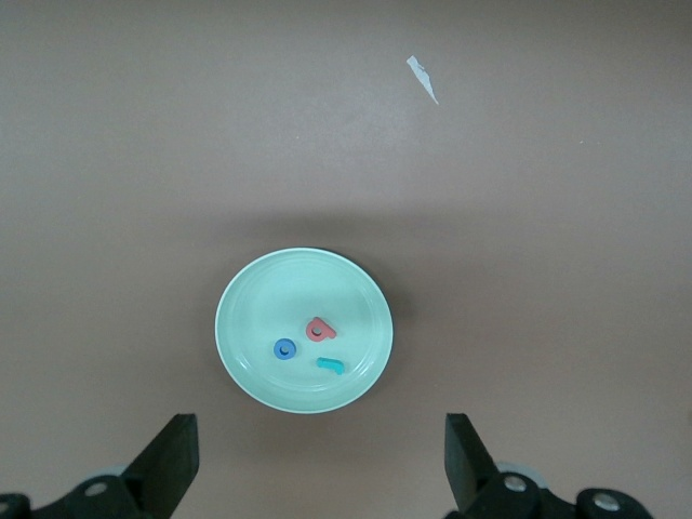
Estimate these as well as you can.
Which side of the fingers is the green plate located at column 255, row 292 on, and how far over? Left: 9.7 cm
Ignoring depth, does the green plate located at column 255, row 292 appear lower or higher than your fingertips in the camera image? Higher
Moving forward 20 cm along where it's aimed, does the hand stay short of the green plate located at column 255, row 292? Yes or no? Yes
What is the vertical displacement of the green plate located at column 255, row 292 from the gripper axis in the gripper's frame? Up: 0.2 cm
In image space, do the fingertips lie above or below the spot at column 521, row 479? Above
